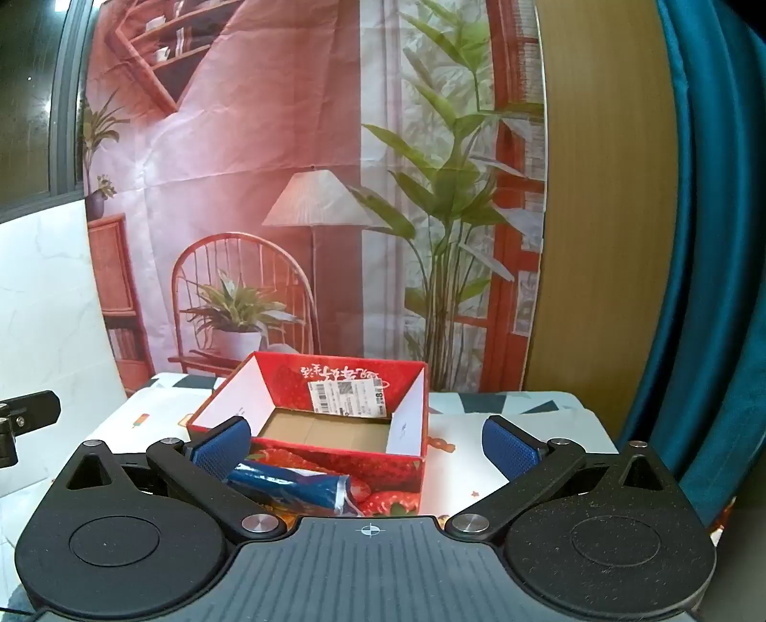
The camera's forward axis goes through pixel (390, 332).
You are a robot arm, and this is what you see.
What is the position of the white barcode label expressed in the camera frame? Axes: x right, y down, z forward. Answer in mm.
(-30, 111, 611)
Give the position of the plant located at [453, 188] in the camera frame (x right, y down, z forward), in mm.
(177, -297, 674)
